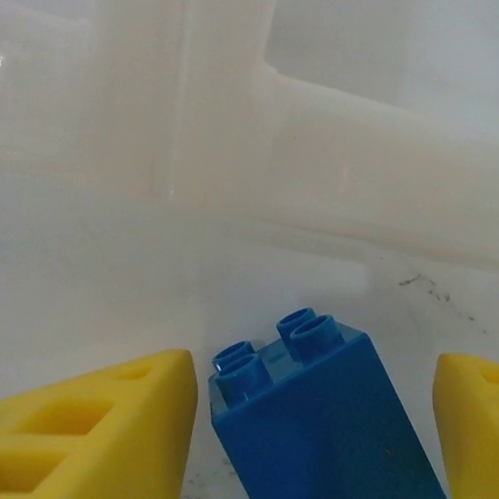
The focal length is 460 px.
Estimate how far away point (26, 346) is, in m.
0.097
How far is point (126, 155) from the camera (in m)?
0.105
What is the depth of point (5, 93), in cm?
9.9
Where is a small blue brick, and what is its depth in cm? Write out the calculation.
Location: (310, 423)
Edges: (239, 475), (399, 398)
Apparent span = √((399 − 239)² + (475 − 398)²) = 178 px
Physical span ≈ 3.1 cm
Depth = focal length × physical span / apparent span = 460 × 3.1 / 178 = 8.0 cm
